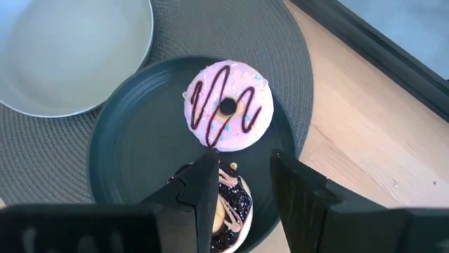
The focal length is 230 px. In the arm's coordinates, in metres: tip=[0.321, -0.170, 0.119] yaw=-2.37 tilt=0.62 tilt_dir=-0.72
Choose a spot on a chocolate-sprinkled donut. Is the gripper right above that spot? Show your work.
Chocolate-sprinkled donut: at (231, 204)
Going straight down, the gripper lands at: (242, 176)
Error right in the image ≈ -0.009 m
Error up in the image ≈ -0.023 m
Image right, in the arm's axes = (cos(yaw), sin(yaw)) = (cos(-2.37), sin(-2.37)) = (-0.717, -0.697)
Image up, in the arm's axes = (-sin(yaw), cos(yaw)) = (0.697, -0.717)
Move = error right × image right + error up × image up = -0.009 × (-0.717, -0.697) + (-0.023) × (0.697, -0.717) = (-0.010, 0.023) m
New position = tip + move = (0.321, -0.170) + (-0.010, 0.023) = (0.311, -0.147) m
Length of the move = √((-0.010)² + 0.023²) = 0.025 m
Lined up (within 0.02 m)? 0.025 ≥ 0.02, so no
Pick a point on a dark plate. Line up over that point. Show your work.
Dark plate: at (133, 152)
Going straight down, the gripper lands at: (242, 176)
Error right in the image ≈ -0.110 m
Error up in the image ≈ 0.025 m
Image right, in the arm's axes = (cos(yaw), sin(yaw)) = (cos(-2.37), sin(-2.37)) = (-0.717, -0.697)
Image up, in the arm's axes = (-sin(yaw), cos(yaw)) = (0.697, -0.717)
Move = error right × image right + error up × image up = -0.110 × (-0.717, -0.697) + 0.025 × (0.697, -0.717) = (0.096, 0.059) m
New position = tip + move = (0.321, -0.170) + (0.096, 0.059) = (0.417, -0.111) m
Length of the move = √(0.096² + 0.059²) = 0.113 m
Already lined up (within 0.02 m)? 0.113 ≥ 0.02, so no
